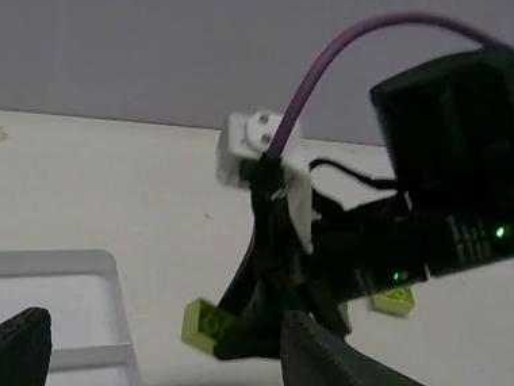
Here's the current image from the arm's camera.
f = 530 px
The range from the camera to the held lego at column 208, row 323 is 383 mm.
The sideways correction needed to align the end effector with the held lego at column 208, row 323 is 24 mm right.
